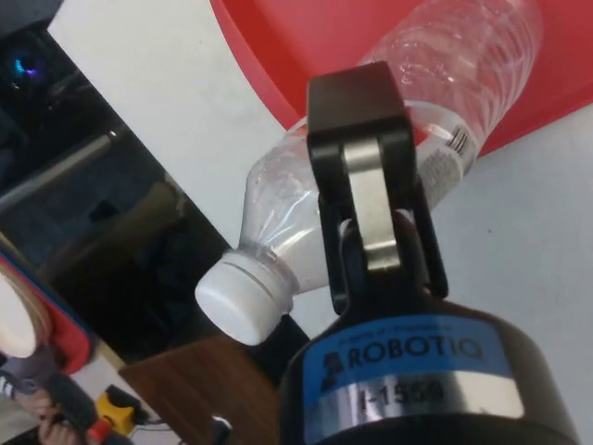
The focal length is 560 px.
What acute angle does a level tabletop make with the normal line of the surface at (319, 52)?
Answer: Approximately 85 deg
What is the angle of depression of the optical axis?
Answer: Approximately 41 deg
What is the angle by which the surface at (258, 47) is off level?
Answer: Approximately 68 deg
